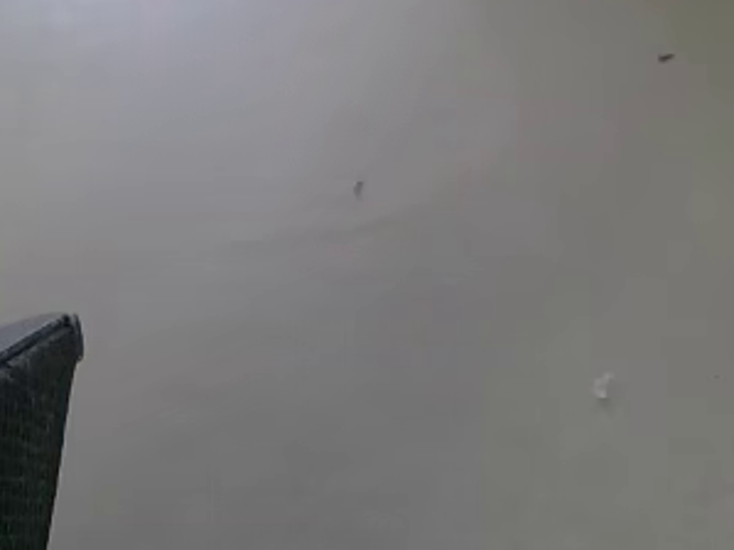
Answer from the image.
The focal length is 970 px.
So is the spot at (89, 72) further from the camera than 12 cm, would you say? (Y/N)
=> Y.
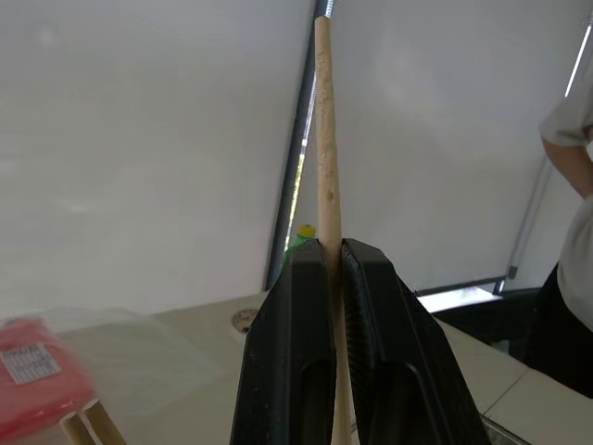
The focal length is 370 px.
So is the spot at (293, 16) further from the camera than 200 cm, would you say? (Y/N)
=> N.
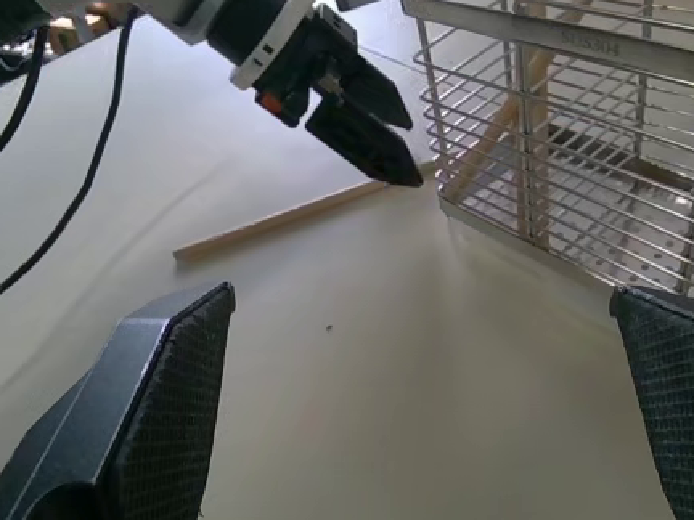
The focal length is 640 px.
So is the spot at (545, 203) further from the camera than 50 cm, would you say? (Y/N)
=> N.
